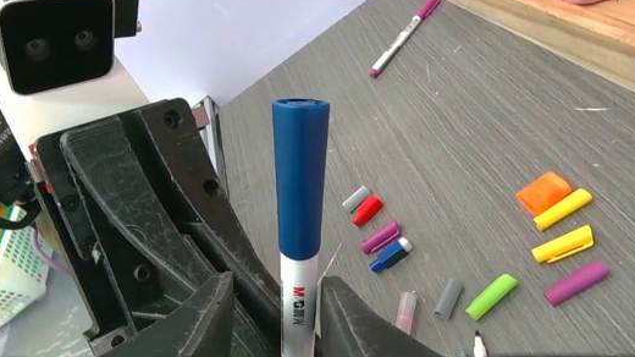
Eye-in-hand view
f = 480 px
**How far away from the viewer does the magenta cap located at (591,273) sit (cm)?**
I'd estimate 32.1 cm.

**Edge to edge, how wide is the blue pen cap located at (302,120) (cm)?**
About 1.1 cm.

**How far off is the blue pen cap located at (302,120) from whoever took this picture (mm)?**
102 mm, roughly.

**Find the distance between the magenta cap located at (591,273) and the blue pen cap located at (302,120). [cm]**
Close to 30.4 cm.

